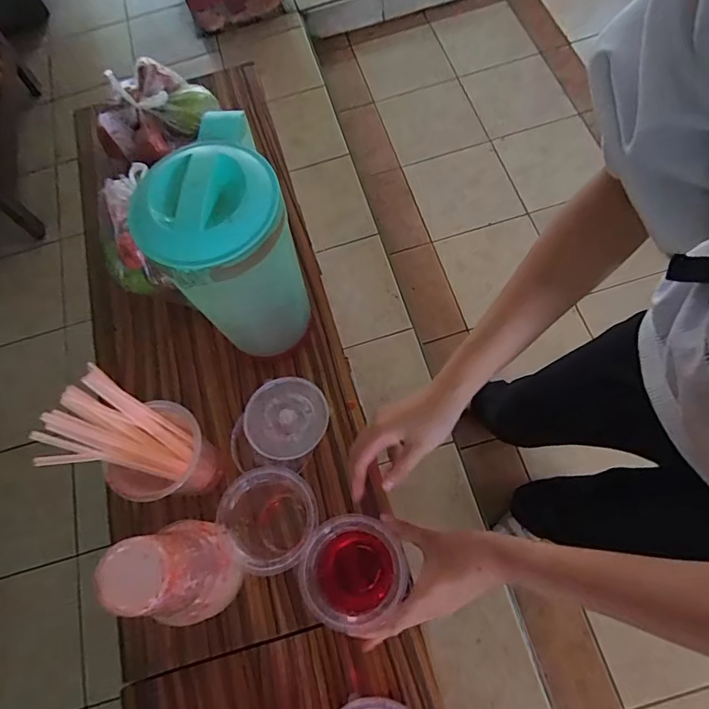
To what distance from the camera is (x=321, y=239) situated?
4.448 ft

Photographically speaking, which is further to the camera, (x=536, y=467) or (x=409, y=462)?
(x=536, y=467)

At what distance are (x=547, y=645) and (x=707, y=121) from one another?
1115 mm

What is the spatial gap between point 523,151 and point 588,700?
57.20 inches

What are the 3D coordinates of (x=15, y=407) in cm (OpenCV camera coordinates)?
(-86.2, 13.5, 124.5)

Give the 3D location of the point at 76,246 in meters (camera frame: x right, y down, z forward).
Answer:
(-0.790, -0.307, 1.395)

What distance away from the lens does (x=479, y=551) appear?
40.8cm

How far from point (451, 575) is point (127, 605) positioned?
0.252 meters

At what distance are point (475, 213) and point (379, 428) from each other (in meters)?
1.200

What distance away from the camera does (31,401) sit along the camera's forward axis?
1241 mm

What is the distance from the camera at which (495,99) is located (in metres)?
1.673

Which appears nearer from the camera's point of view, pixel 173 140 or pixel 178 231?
pixel 178 231

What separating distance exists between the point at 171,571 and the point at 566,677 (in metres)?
1.026

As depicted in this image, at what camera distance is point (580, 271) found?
0.404 metres

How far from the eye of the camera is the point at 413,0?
1.815 metres

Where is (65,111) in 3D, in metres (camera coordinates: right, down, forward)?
(-0.987, -0.829, 1.670)

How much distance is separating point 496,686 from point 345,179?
1343 millimetres

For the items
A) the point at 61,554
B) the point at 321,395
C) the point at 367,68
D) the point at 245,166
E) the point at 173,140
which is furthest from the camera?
the point at 367,68

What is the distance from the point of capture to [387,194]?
151.8 cm

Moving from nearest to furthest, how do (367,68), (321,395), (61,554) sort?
(321,395), (61,554), (367,68)

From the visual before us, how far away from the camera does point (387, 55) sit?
1770mm

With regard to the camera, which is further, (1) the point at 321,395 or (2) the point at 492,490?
(2) the point at 492,490

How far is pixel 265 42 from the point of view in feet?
5.456
